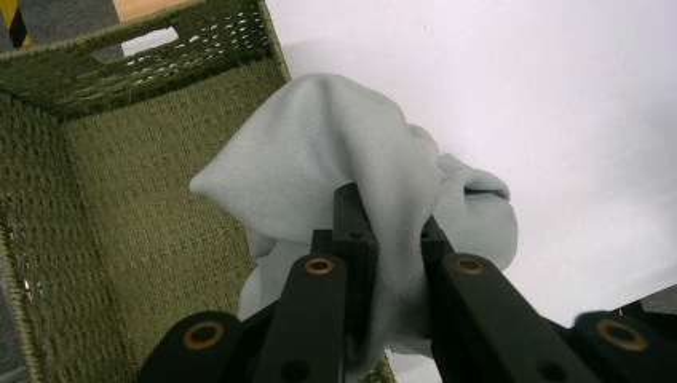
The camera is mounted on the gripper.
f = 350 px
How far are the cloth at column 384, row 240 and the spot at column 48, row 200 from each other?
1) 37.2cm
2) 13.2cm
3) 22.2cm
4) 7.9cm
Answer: 1
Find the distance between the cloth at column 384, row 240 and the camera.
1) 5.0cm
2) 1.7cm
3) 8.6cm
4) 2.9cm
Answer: 3
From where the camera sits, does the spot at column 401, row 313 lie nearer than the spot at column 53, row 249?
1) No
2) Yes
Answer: 2
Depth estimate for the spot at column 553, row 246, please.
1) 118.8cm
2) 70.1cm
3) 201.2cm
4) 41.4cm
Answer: 4
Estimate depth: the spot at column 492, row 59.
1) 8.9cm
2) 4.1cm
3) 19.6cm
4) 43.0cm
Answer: 4
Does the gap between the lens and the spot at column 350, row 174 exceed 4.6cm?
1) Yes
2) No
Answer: 1
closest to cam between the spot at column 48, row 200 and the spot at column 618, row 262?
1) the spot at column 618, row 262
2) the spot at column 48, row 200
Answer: 2
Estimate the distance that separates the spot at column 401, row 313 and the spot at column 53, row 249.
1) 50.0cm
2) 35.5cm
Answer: 2
